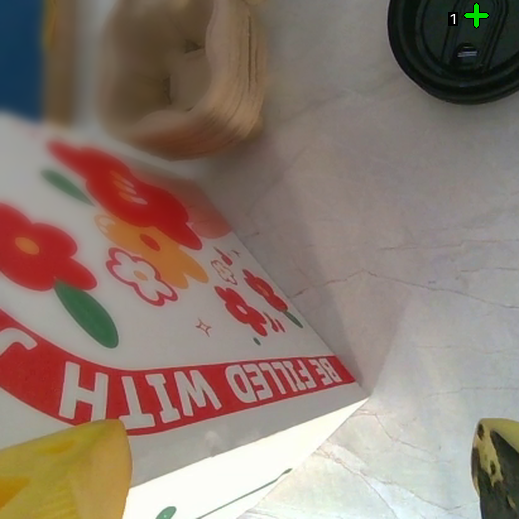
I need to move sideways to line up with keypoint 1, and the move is 4 in to the right.
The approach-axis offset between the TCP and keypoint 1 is 9 in.
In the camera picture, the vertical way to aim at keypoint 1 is up.
